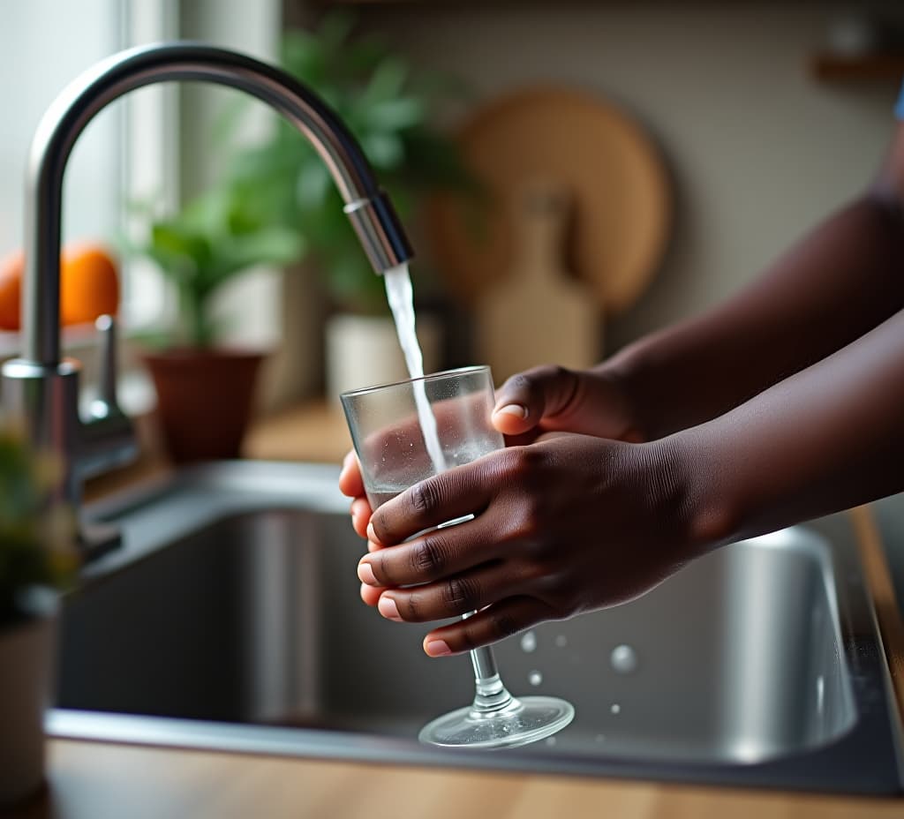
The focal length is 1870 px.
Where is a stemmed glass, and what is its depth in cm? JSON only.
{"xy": [414, 455], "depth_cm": 94.4}
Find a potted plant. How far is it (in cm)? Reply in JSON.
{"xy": [316, 201], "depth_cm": 177.5}
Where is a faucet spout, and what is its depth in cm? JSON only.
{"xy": [163, 70], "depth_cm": 112.2}
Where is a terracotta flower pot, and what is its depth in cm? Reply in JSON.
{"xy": [203, 401], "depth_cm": 154.0}
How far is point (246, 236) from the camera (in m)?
1.610
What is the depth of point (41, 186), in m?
1.119
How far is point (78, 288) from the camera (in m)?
1.408
